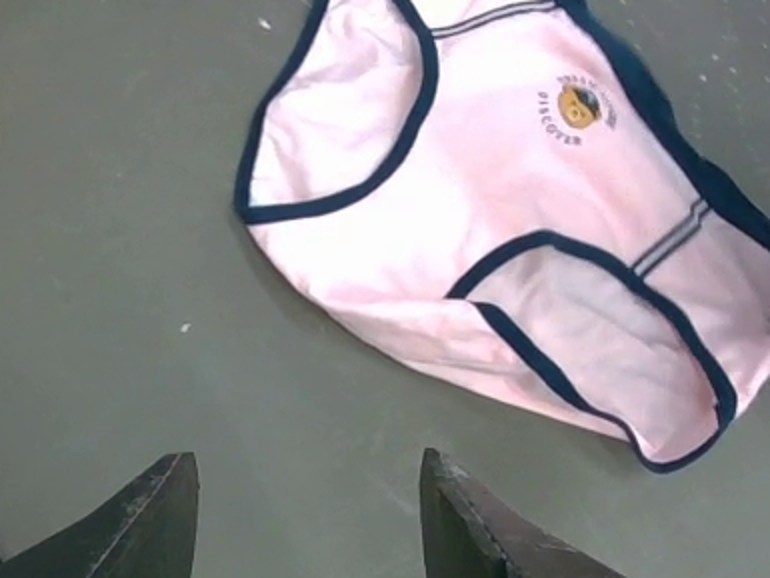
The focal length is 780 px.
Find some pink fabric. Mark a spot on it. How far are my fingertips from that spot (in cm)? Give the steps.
Where the fingertips would meet: at (305, 474), depth ~ 14.9 cm
Pink fabric: at (533, 147), depth ~ 38.0 cm
Ahead = object depth - fingertip depth = 38.0 - 14.9 = 23.1 cm
Right of the fingertips ~ 11.3 cm
Down from the fingertips ~ -13.0 cm
Straight-line distance = sqrt(ahead**2 + right**2 + down**2) = sqrt(23.1**2 + 11.3**2 + (-13.0)**2) = 28.8 cm
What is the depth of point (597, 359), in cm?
35.8
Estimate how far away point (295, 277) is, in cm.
34.3
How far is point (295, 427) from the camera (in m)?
0.336
